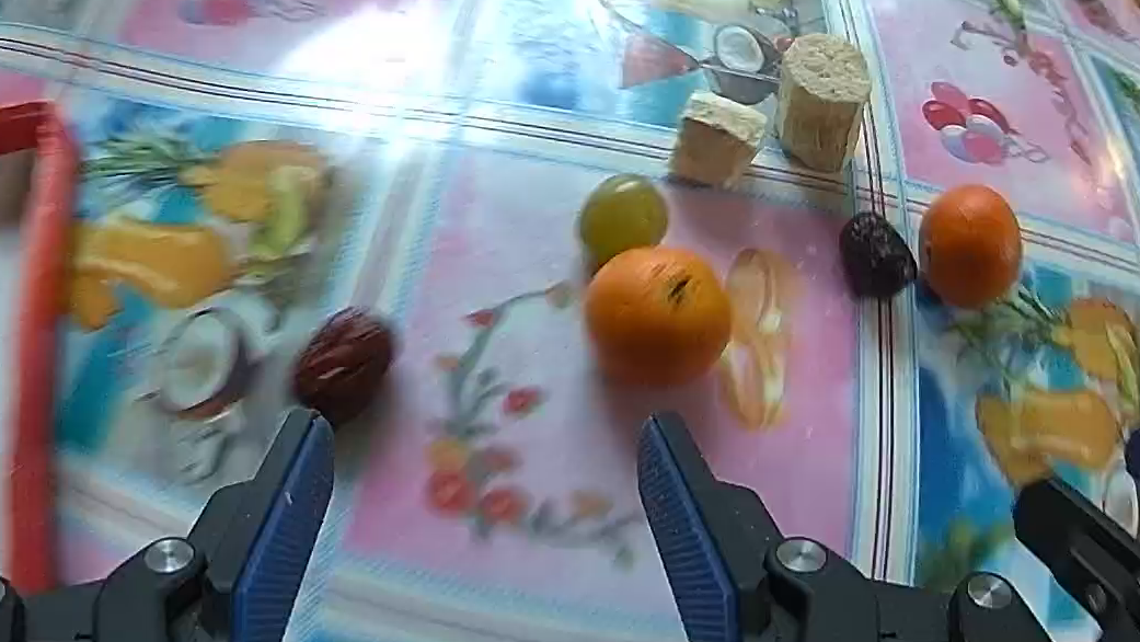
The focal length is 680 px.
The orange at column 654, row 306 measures three centimetres across.
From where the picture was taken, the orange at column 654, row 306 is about fifteen centimetres away.
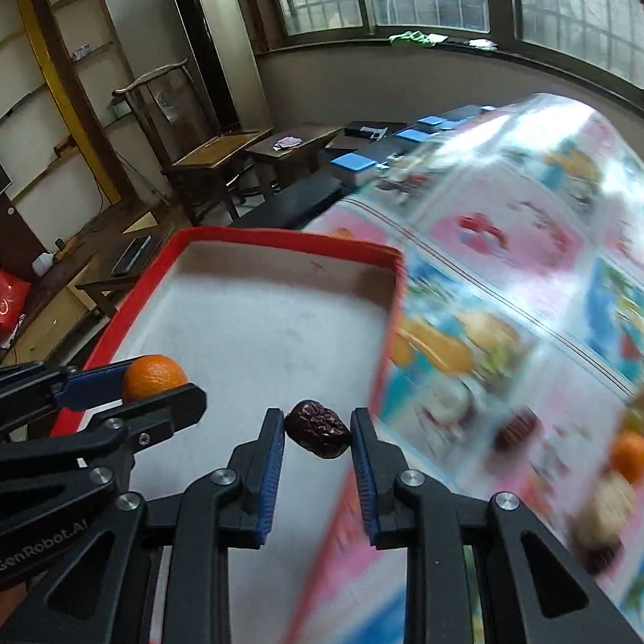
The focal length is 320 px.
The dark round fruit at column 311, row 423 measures two centimetres across.
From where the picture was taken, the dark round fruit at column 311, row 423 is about twelve centimetres away.
